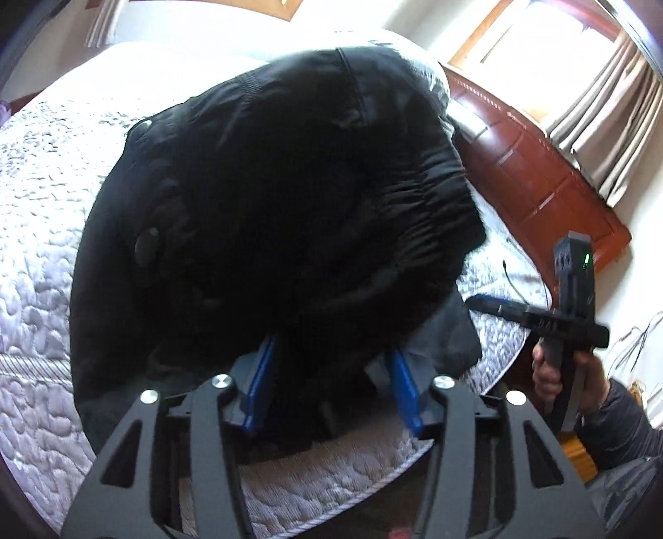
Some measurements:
Out of point x=456, y=72 and point x=425, y=73, closest to the camera is point x=425, y=73.
From the viewpoint of this photo, point x=544, y=262 is 92.4 cm away.
From the viewpoint of this photo, point x=497, y=164 is 108.4 cm away.
In this photo, of point x=489, y=277 and point x=505, y=211, the more distant one is point x=505, y=211.
Point x=483, y=120 lies at roughly 111.7 cm from the camera.
